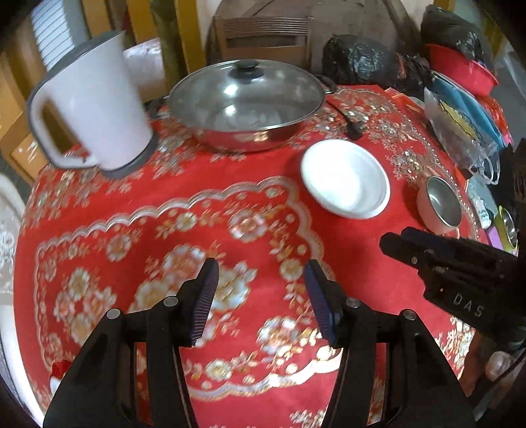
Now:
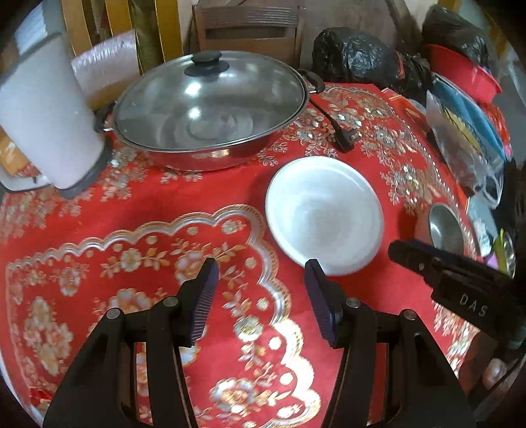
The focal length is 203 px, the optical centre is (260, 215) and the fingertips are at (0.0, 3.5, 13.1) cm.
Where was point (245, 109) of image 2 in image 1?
[274, 106]
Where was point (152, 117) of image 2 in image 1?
[198, 110]
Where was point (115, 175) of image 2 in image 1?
[166, 158]
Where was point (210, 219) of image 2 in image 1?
[255, 187]
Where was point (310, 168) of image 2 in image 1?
[333, 148]
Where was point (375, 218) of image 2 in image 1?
[384, 189]
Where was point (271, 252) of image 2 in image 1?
[305, 210]
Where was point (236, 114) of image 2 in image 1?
[266, 110]
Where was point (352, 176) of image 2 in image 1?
[365, 157]
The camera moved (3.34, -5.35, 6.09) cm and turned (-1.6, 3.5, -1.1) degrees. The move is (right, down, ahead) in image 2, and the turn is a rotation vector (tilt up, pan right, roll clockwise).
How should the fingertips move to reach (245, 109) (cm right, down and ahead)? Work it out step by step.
Match in image 1: (274, 106)
Lens distortion: too large to triangulate
Depth by eye ≈ 29.0 cm
Right of the camera ≈ -2.4 cm
Down from the camera ≈ -16.8 cm
Offset = (right, down, depth) - fingertips = (-2.4, -16.8, 29.0) - (0.0, 3.5, 13.1) = (-2.4, -20.3, 15.9) cm
Is that point where the fingertips would close? no
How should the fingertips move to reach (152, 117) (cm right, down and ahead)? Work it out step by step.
Match in image 1: (198, 110)
Lens distortion: too large to triangulate
Depth by eye ≈ 24.6 cm
Right of the camera ≈ -16.1 cm
Down from the camera ≈ -14.6 cm
Offset = (right, down, depth) - fingertips = (-16.1, -14.6, 24.6) - (0.0, 3.5, 13.1) = (-16.1, -18.1, 11.5) cm
Is that point where the fingertips would close? no
